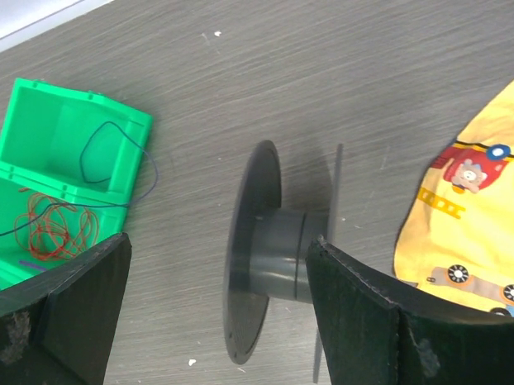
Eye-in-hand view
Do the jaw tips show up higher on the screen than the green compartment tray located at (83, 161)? No.
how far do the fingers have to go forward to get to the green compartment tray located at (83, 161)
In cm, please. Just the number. 29.3
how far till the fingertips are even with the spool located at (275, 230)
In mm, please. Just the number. 88
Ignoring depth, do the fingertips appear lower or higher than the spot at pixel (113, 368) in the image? Higher.
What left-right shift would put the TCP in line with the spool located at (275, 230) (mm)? right by 46
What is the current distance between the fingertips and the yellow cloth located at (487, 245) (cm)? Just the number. 31.1
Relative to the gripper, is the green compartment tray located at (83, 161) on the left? Yes.
